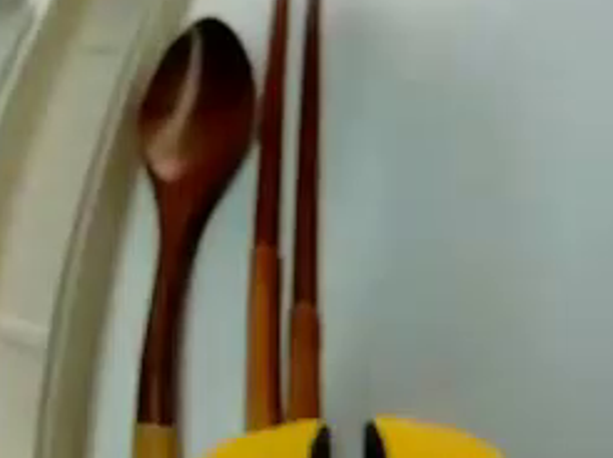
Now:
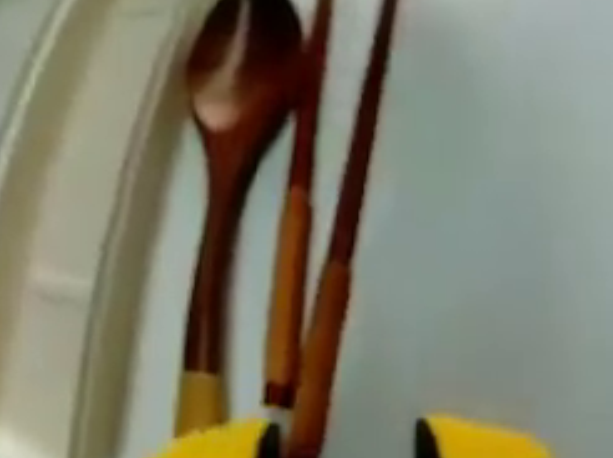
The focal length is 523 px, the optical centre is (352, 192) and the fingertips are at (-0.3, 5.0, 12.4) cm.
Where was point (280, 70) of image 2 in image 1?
[231, 115]
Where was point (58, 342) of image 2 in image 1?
[19, 388]
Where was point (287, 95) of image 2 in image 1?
[237, 141]
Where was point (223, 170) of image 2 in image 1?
[173, 220]
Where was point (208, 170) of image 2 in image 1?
[158, 219]
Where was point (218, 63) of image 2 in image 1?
[170, 108]
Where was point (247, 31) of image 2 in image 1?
[199, 74]
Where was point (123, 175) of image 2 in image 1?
[80, 218]
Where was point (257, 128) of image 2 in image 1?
[208, 176]
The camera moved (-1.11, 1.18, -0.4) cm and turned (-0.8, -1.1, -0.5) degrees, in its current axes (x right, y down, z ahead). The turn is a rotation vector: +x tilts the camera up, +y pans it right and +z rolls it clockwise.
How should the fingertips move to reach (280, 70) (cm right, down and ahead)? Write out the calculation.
Match in image 1: (231, 115)
Lens distortion: small
With the camera's turn undone = (231, 115) rotated by (0.8, 1.1, 0.5) degrees = (242, 107)
Disparity in x = 242 - 280 = -38 px
Pixels from centre = 242 - 352 = -110 px
Depth = (focal length · move right - pixels from centre · move ahead) / disparity = (523 · (-1.11) - (-110) · (-0.4)) / (-38) = (-580.53 - 44) / (-38) = -624.53 / (-38) = 16.4 cm
Right of the camera = (x - centre x) · depth / focal length = (280 - 352) · 16.4 / 523 = -2.3 cm
Down from the camera = (y - centre y) · depth / focal length = (70 - 192) · 16.4 / 523 = -3.8 cm
Offset = (right, down, depth) - fingertips = (-2.3, -3.8, 16.4) - (-0.3, 5.0, 12.4) = (-2.0, -8.8, 4.0) cm
Is that point where the fingertips would close? no
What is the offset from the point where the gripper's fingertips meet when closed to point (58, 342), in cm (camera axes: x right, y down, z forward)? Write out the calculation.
Match in image 1: (19, 388)
Lens distortion: too large to triangulate
Estimated depth ≈ 14.2 cm
Right of the camera ≈ -9.3 cm
Down from the camera ≈ 4.8 cm
Offset = (right, down, depth) - fingertips = (-9.3, 4.8, 14.2) - (-0.3, 5.0, 12.4) = (-9.0, -0.2, 1.8) cm
Is that point where the fingertips would close? no
